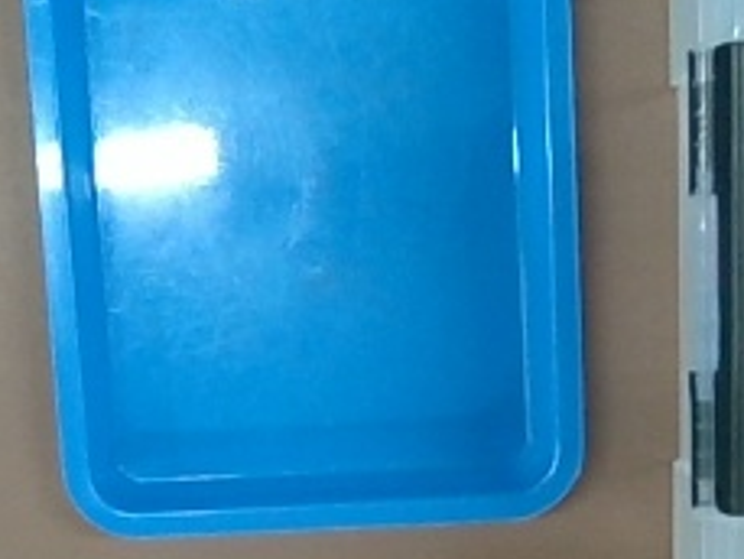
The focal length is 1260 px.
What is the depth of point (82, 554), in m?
0.676
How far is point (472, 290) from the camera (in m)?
0.647
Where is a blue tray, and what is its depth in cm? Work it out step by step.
Location: (300, 50)
Endpoints: (40, 200), (572, 170)
Size in the image = √((572 - 40)² + (200 - 170)²) = 533 px
True size ≈ 26.4 cm
Distance = focal length · true size / size in the image = 1260 · 26.4 / 533 = 62.4 cm
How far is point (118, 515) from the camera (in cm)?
64.9
